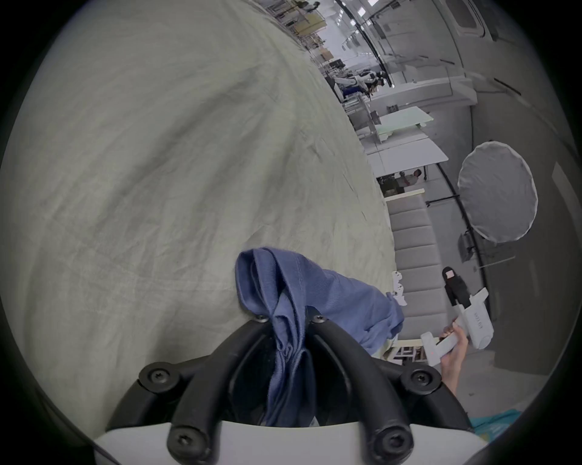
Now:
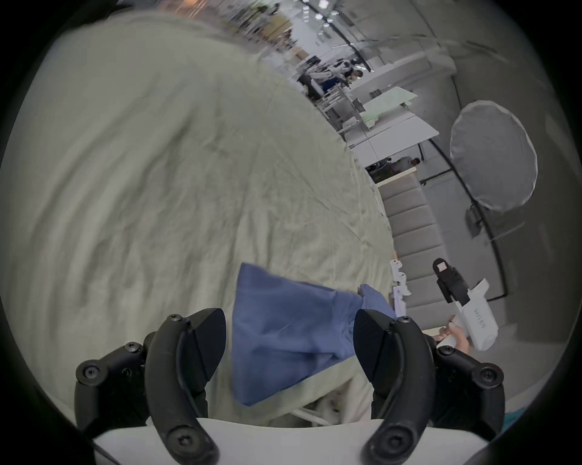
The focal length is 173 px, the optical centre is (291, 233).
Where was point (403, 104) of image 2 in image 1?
[418, 125]
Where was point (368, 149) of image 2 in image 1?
[377, 161]
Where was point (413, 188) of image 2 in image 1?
[419, 208]
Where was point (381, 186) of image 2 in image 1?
[389, 200]
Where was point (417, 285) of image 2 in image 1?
[412, 297]
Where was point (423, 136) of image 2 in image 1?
[432, 159]
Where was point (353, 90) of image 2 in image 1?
[372, 101]
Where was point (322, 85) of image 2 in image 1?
[342, 90]
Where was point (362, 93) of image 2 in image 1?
[379, 106]
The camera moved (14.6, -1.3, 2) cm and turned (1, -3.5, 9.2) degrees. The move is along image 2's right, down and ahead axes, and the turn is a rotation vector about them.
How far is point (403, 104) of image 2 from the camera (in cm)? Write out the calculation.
Match in image 1: (418, 125)
Lens distortion: too large to triangulate
Estimated depth: about 278.6 cm
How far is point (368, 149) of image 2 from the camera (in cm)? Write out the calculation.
Match in image 1: (377, 161)
Lens distortion: too large to triangulate
Estimated depth: about 290.1 cm
